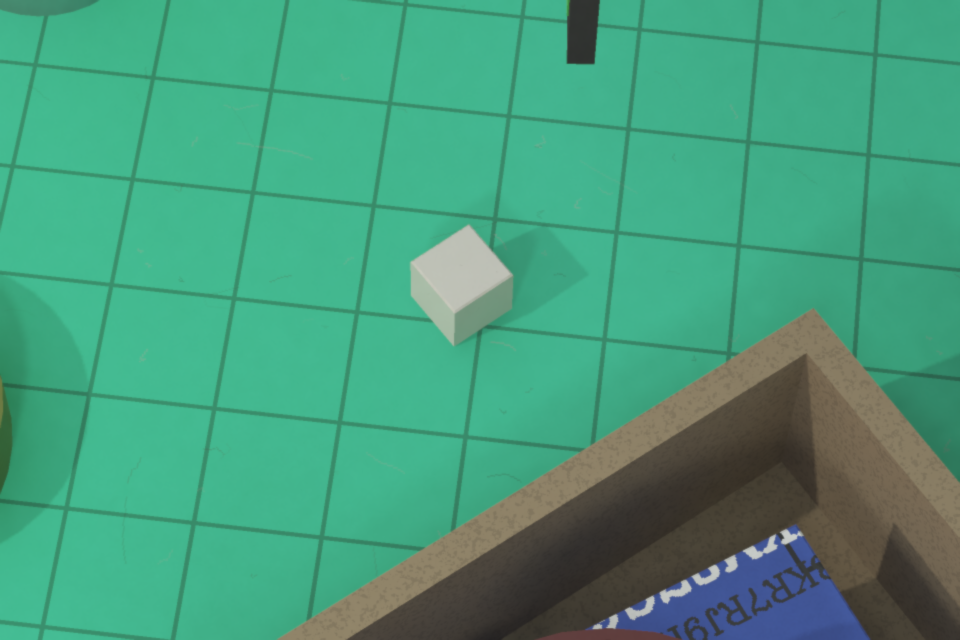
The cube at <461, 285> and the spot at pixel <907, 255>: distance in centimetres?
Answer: 14.7
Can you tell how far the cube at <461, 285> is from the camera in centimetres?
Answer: 96.0
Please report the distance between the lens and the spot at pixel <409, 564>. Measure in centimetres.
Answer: 85.8
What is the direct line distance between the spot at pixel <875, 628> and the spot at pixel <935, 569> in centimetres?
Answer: 4.4
